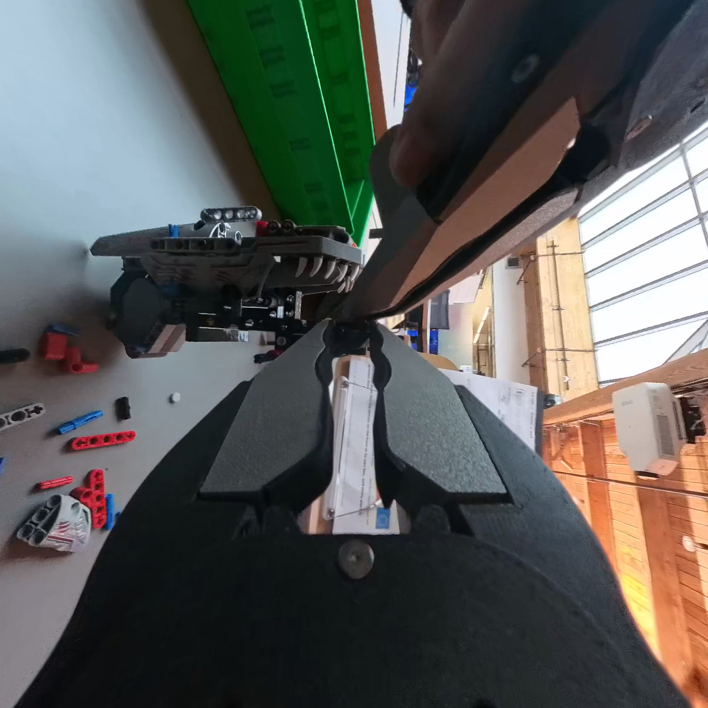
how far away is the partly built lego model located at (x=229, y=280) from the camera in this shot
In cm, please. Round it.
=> Seen from the camera, the partly built lego model located at (x=229, y=280) lies at a depth of 15 centimetres.
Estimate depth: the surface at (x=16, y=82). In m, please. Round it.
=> The camera is separated from the surface at (x=16, y=82) by 0.15 metres.
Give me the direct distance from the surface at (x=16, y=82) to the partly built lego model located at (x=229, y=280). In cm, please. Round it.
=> The Euclidean distance from the surface at (x=16, y=82) to the partly built lego model located at (x=229, y=280) measures 15 centimetres.
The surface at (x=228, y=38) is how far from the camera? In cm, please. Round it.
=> From the lens, the surface at (x=228, y=38) is about 26 centimetres away.
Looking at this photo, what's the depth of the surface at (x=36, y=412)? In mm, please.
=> Seen from the camera, the surface at (x=36, y=412) lies at a depth of 164 millimetres.
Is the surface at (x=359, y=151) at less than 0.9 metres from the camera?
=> Yes
